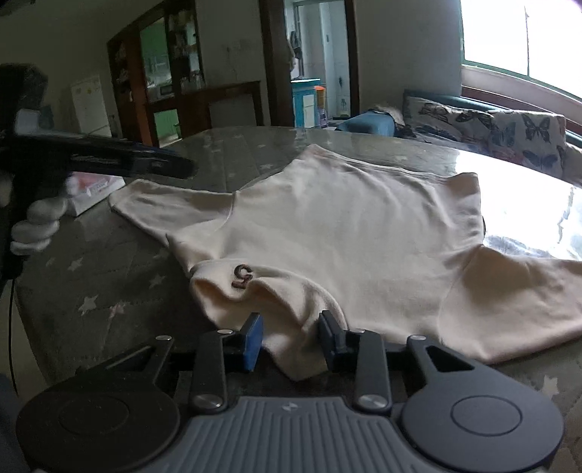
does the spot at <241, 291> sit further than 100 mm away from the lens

yes

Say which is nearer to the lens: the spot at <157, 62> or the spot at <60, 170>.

the spot at <60, 170>

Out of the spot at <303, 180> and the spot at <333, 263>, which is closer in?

the spot at <333, 263>

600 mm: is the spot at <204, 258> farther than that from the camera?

no

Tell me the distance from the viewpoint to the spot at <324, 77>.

3642 mm

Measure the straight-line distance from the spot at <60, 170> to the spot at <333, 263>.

228 mm

